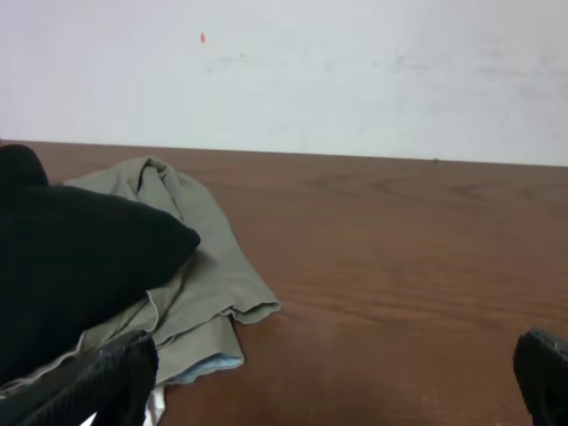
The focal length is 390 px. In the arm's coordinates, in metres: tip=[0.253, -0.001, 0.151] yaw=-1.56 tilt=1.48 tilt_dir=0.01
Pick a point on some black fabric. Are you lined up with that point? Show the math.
Black fabric: pixel (68, 249)
Going straight down, the gripper lands: below the picture
Error right in the picture ≈ -0.166 m
Error up in the picture ≈ 0.128 m
Picture right, in the arm's axes = (cos(yaw), sin(yaw)) = (cos(-1.56), sin(-1.56)) = (0.011, -1.000)
Picture up, in the arm's axes = (-sin(yaw), cos(yaw)) = (1.000, 0.011)
Move = error right × picture right + error up × picture up = -0.166 × (0.011, -1.000) + 0.128 × (1.000, 0.011) = (0.126, 0.167) m
Goal = tip + move = (0.253, -0.001) + (0.126, 0.167) = (0.379, 0.166) m
Distance to move = √(0.126² + 0.167²) = 0.209 m
Lined up (within 0.02 m)? 0.209 ≥ 0.02, so no
